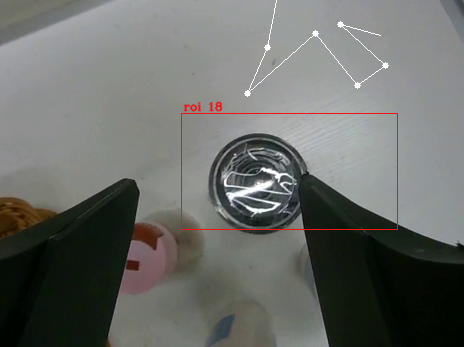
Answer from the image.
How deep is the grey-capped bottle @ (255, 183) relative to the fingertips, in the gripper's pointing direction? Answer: 1.5 in
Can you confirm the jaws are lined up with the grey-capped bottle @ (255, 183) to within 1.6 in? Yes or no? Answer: no
